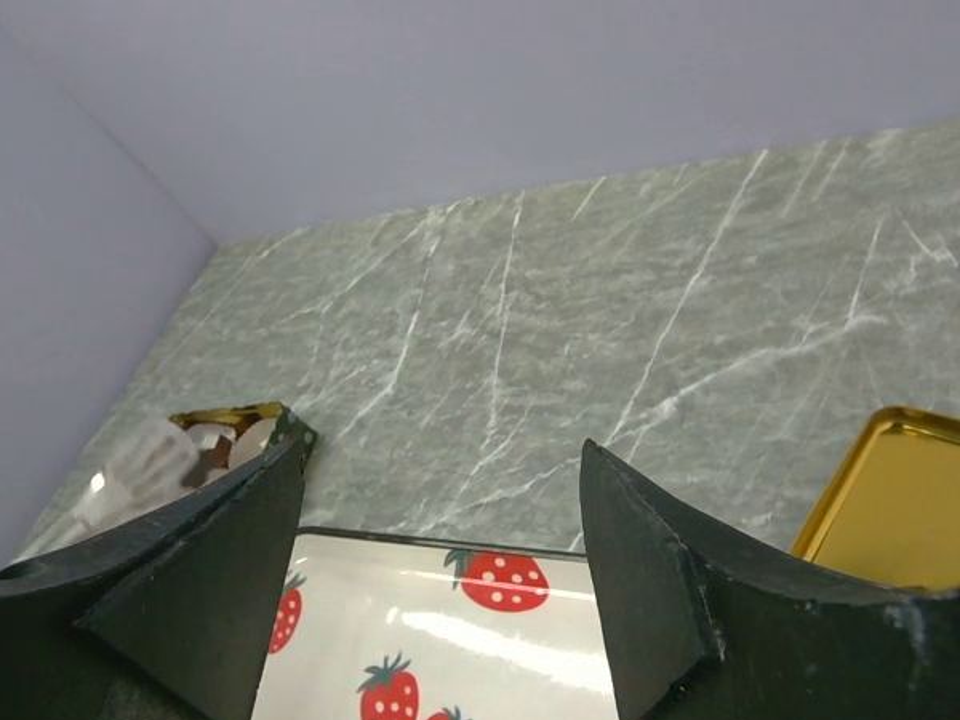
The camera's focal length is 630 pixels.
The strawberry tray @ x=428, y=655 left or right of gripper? left
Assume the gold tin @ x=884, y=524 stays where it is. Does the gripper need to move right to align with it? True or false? true
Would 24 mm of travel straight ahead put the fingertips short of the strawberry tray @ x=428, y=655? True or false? true
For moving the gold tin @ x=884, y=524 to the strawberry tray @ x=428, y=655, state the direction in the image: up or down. down
